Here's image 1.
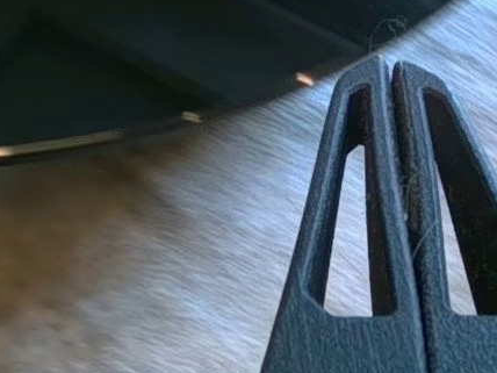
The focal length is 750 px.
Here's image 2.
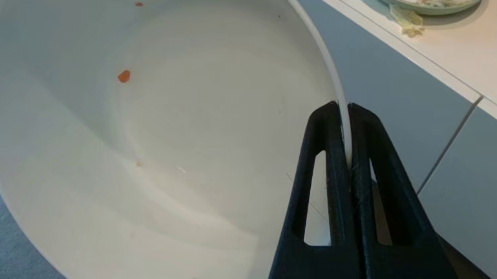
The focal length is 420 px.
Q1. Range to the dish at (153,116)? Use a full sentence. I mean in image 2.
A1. Seen from the camera, the dish at (153,116) lies at a depth of 19.5 cm.

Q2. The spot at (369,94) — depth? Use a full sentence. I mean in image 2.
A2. The spot at (369,94) has a depth from the camera of 58.9 cm.

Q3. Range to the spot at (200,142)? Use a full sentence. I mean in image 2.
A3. From where the picture was taken, the spot at (200,142) is about 19.6 cm away.

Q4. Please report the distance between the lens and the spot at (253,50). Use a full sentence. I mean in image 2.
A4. Relative to the camera, the spot at (253,50) sits at a depth of 16.8 cm.

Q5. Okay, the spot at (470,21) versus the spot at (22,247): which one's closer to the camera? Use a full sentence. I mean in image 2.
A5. For the spot at (470,21) versus the spot at (22,247), closer to the camera is the spot at (470,21).

